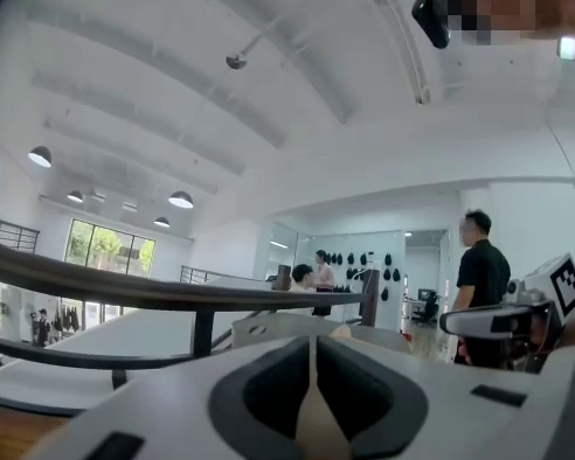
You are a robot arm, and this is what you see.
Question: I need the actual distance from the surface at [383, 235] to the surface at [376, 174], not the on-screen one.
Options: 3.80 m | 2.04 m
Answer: 2.04 m

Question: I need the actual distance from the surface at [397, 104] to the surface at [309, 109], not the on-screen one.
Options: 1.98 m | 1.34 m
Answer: 1.34 m

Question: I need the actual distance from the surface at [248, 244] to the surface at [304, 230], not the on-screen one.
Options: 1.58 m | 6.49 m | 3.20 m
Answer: 1.58 m

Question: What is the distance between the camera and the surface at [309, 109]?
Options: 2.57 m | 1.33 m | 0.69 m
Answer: 2.57 m

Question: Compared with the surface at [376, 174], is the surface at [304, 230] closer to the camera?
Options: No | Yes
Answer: No

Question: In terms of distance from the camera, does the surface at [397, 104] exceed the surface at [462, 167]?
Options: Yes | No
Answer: Yes

